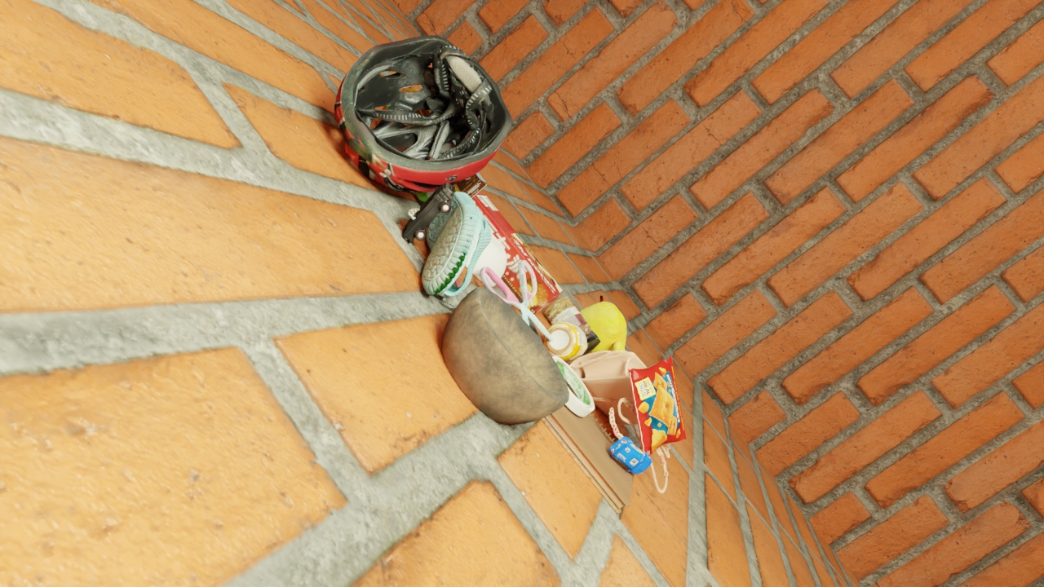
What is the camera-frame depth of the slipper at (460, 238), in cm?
97.5
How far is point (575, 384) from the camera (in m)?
1.026
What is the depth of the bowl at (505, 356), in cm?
82.9
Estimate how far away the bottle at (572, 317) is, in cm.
137.4
